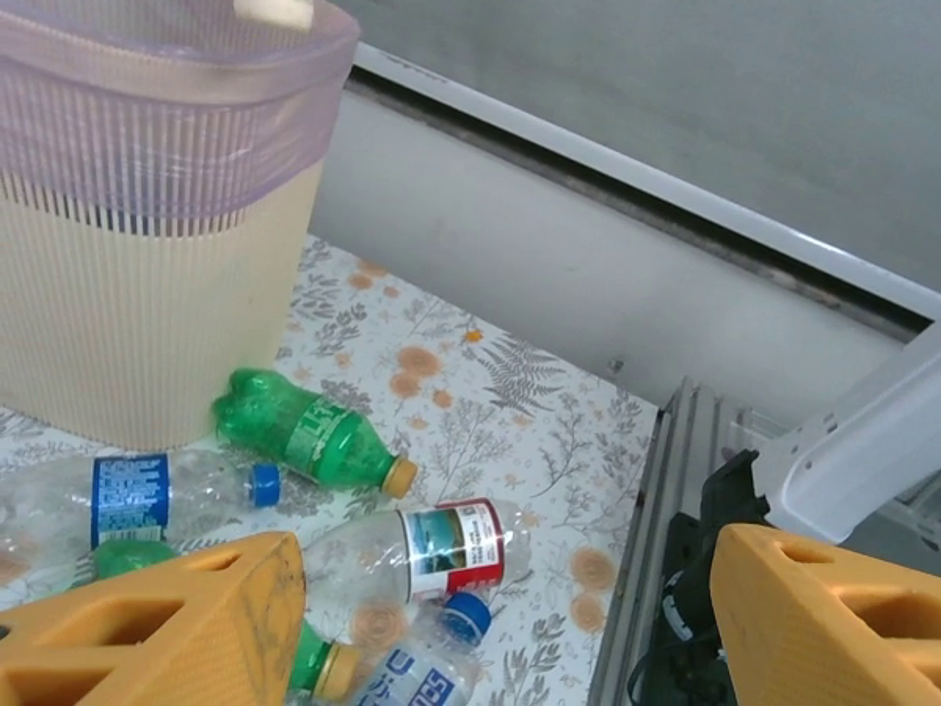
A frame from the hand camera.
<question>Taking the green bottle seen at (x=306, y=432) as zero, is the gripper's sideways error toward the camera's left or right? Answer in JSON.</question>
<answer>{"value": "right"}</answer>
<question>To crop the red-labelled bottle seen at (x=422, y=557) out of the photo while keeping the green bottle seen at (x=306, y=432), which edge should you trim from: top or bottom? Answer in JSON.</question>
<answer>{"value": "bottom"}</answer>
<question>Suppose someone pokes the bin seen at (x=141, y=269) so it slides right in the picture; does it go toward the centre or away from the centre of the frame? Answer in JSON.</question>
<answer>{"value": "toward the centre"}</answer>
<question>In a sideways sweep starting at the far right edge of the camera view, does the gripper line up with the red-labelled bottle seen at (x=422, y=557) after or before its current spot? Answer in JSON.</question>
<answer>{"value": "after"}</answer>
